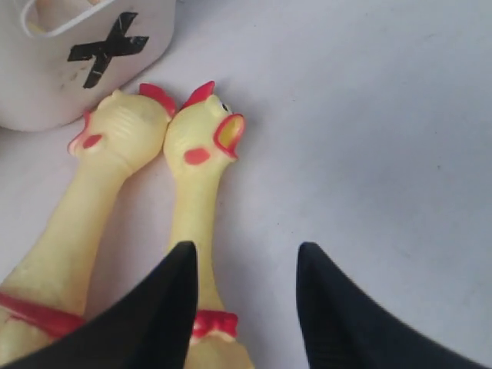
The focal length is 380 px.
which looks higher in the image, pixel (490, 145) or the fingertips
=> pixel (490, 145)
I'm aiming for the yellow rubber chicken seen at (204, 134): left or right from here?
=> left
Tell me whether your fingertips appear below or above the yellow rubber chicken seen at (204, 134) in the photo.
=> below
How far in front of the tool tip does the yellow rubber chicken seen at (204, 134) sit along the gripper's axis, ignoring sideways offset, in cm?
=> 13.0 cm
